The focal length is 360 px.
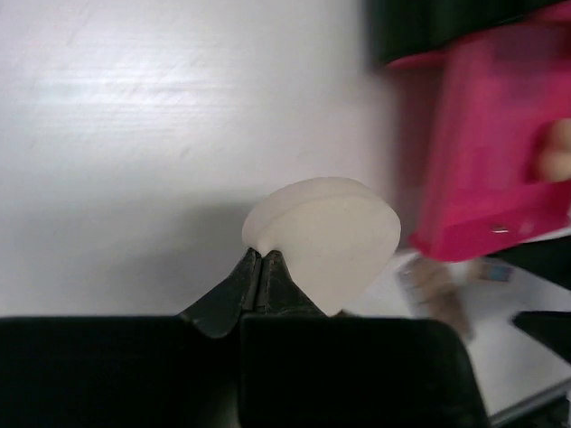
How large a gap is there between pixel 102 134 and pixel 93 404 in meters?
0.228

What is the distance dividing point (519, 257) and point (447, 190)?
0.132 metres

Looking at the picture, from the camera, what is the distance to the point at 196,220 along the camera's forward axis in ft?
0.836

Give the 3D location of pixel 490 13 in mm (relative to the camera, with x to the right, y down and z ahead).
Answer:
(111, -109, 194)

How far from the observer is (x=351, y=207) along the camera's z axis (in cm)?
14.3

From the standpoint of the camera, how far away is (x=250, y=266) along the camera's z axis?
0.390ft

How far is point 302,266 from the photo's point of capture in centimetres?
15.2

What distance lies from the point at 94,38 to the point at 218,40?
7.6 centimetres

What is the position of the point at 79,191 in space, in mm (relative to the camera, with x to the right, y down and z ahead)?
(-132, -14, 222)

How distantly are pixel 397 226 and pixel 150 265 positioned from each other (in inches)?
6.80

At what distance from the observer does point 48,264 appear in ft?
0.730

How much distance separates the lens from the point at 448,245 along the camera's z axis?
288 mm

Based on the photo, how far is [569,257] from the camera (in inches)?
12.31

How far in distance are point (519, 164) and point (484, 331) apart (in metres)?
0.200

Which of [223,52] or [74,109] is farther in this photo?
[223,52]

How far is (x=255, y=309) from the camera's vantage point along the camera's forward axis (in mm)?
86

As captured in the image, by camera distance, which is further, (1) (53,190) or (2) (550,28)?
(2) (550,28)

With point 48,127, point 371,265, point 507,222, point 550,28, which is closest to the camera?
point 371,265

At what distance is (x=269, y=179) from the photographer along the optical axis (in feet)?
0.889

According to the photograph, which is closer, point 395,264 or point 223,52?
point 223,52

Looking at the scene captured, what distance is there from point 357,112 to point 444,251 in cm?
13.1

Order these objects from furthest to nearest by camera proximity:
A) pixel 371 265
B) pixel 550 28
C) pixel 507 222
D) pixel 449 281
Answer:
pixel 449 281
pixel 507 222
pixel 550 28
pixel 371 265

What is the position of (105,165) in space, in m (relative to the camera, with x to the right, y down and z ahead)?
(-0.116, -0.031, 0.226)
